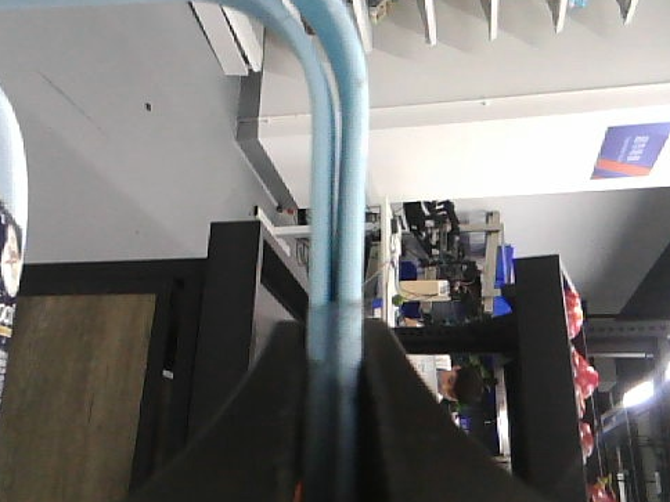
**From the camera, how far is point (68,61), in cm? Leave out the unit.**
207.3

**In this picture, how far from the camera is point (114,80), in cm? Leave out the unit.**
234.2

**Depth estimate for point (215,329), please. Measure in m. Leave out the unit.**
1.245

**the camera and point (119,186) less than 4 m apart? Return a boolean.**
True

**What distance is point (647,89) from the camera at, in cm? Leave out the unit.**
323.9

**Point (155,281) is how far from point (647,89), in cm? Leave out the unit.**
275.7

